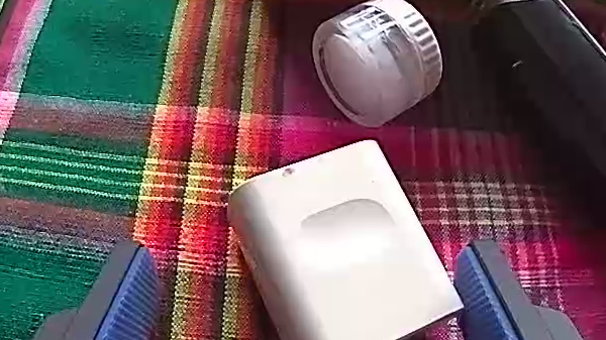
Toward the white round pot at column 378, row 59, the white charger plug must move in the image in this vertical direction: up.
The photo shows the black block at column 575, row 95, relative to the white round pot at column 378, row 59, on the right.
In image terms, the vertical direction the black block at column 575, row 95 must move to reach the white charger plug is down.
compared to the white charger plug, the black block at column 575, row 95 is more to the right in this shot.
